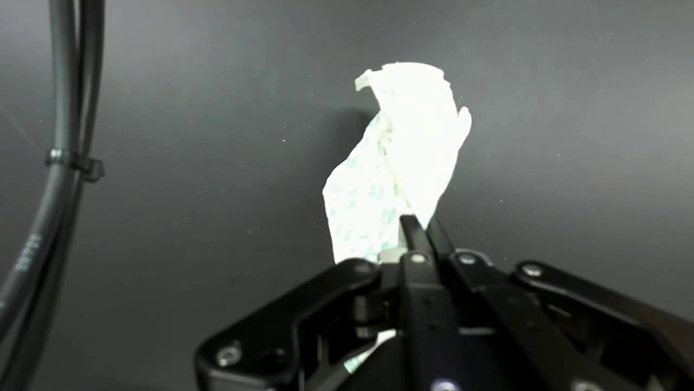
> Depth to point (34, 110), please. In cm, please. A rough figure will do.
38 cm
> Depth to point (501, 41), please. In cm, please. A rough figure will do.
38 cm
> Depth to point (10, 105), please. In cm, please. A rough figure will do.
38 cm
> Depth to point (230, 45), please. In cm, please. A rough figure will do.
38 cm
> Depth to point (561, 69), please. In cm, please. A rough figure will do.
38 cm
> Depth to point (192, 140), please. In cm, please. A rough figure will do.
38 cm
